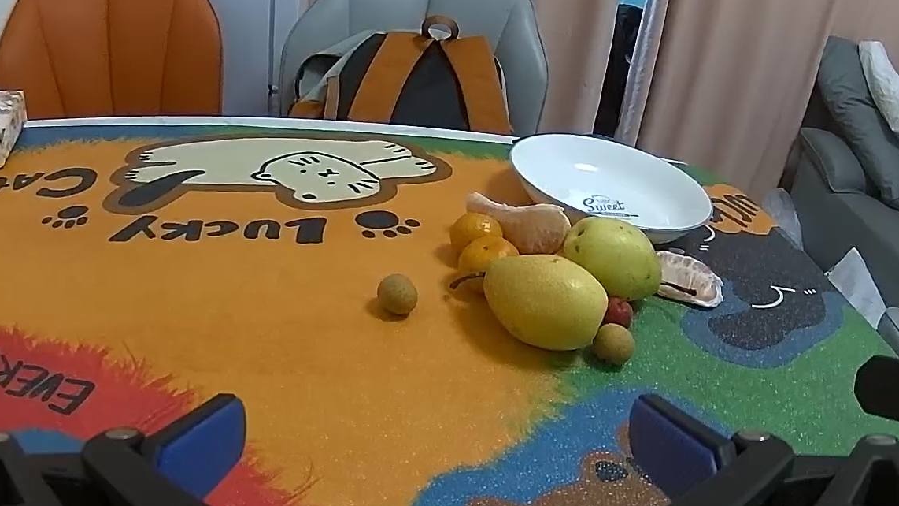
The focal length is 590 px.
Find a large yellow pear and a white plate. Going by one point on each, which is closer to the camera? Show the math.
Large yellow pear: pixel (547, 300), depth ~ 35.6 cm
White plate: pixel (578, 173), depth ~ 61.4 cm
Comparison: 35.6 < 61.4
Closer to the camera: large yellow pear
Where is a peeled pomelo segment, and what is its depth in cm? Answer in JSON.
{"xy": [534, 229], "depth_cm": 44.6}
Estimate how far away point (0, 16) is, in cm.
81.3
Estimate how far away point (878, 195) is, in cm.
173.4
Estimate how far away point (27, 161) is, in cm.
53.1
